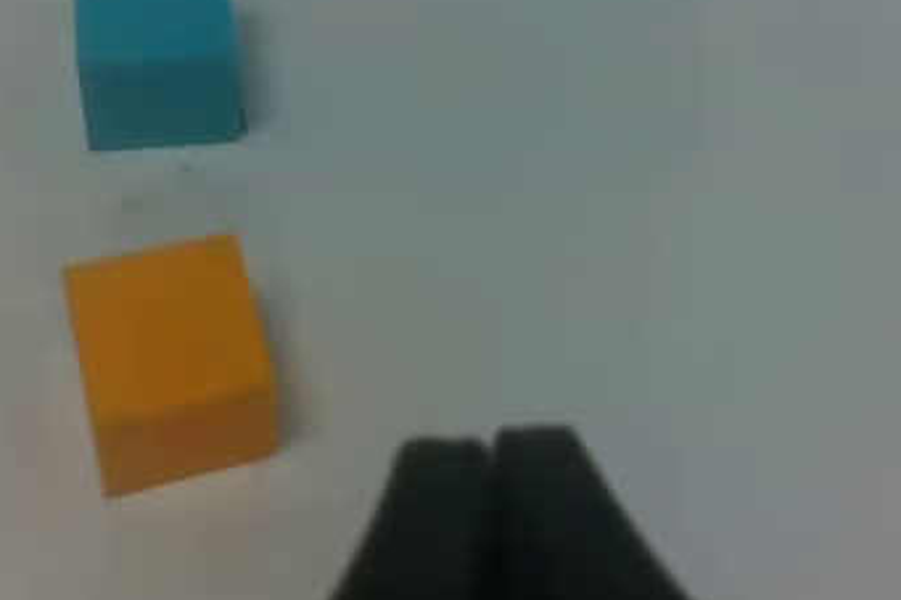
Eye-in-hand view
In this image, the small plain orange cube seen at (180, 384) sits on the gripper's left.
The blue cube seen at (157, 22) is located 31 centimetres from the end effector's fingertips.
